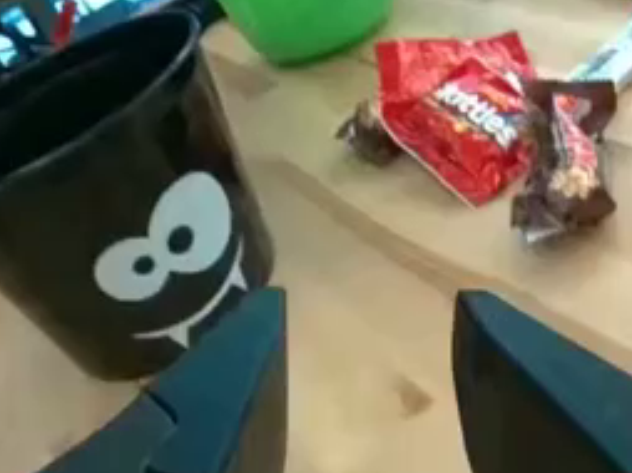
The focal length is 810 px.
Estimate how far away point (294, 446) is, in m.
0.272
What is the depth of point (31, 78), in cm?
40.1
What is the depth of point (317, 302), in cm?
32.9
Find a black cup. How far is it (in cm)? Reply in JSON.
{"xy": [73, 180], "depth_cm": 29.2}
